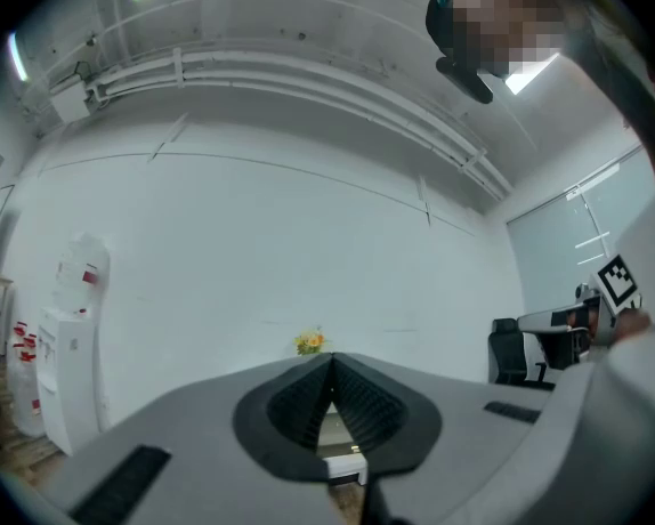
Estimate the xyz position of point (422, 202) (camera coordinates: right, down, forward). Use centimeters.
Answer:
(64.4, -41.2, 105.4)

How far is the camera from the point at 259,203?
77.3 centimetres

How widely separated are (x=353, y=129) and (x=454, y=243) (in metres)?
1.110

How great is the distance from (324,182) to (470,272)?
1170mm

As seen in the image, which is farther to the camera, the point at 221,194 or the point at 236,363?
the point at 221,194

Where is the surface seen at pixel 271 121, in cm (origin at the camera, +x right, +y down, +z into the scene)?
(-37.8, -95.3, 95.2)

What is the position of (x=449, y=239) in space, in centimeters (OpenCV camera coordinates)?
(83.1, -16.7, 103.4)

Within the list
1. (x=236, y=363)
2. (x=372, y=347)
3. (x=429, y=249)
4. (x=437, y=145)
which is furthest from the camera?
(x=437, y=145)

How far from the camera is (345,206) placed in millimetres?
884

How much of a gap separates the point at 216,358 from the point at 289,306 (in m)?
0.367

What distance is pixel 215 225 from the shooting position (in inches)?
27.25

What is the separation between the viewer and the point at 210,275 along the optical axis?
632 mm

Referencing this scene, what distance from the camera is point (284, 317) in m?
0.663

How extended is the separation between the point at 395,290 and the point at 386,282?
0.064m

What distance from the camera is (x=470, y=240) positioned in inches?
44.10

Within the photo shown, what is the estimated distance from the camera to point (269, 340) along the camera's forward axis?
62.3cm

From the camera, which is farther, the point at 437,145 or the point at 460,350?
the point at 437,145

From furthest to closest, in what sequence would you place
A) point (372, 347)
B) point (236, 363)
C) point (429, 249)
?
point (429, 249)
point (372, 347)
point (236, 363)

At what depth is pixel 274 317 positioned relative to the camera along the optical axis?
65.4 cm

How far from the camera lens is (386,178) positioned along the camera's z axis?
3.362 feet

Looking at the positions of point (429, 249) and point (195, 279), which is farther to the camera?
point (429, 249)

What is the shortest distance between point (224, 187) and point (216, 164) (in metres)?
0.182

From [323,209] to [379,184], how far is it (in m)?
0.427
